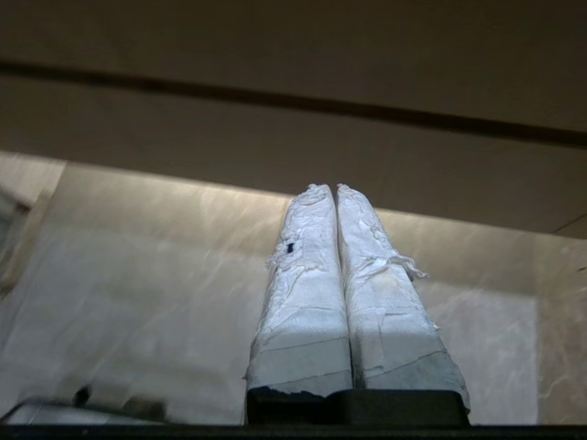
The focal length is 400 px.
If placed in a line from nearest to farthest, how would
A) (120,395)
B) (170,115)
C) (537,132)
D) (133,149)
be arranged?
(537,132), (170,115), (133,149), (120,395)

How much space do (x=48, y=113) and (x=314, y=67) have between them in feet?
1.435

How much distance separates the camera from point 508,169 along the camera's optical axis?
51.3cm

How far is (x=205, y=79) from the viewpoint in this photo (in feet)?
1.508

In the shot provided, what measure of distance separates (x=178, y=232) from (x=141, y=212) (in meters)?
0.107

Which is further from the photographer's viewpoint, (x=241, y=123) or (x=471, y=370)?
(x=471, y=370)

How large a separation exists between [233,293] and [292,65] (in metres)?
0.582

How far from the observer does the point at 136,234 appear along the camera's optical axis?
0.942 m

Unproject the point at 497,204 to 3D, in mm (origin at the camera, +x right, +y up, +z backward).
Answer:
(308, 23, -606)

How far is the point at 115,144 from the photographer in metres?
0.661

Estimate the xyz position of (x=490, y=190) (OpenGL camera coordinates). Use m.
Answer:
(0.280, 0.041, -0.573)

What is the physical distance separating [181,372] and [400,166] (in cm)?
60.8

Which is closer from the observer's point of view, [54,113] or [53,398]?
[54,113]

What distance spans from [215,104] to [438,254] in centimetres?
60.4

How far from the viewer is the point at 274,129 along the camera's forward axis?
528mm

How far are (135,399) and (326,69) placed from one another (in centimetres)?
74.9

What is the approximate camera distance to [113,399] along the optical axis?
0.828m

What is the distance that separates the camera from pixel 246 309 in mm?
867

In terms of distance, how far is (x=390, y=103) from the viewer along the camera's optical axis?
438mm

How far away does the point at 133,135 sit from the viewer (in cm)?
62.1

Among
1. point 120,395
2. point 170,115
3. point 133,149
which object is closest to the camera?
point 170,115

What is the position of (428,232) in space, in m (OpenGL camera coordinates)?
(0.301, -0.029, -0.902)

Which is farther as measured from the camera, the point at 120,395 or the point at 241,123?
the point at 120,395
